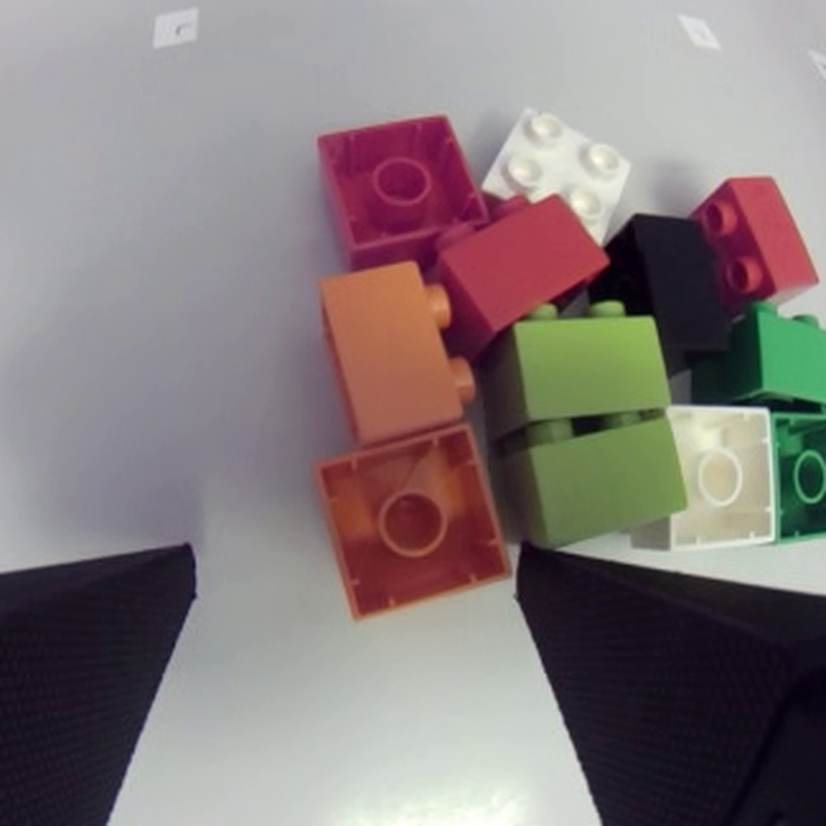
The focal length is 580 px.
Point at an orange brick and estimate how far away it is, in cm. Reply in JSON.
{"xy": [413, 522], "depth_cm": 11.1}
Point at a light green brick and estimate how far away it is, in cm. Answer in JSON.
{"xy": [598, 481], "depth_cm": 10.1}
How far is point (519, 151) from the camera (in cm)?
12.7
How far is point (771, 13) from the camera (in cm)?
17.5
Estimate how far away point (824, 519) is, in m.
0.11
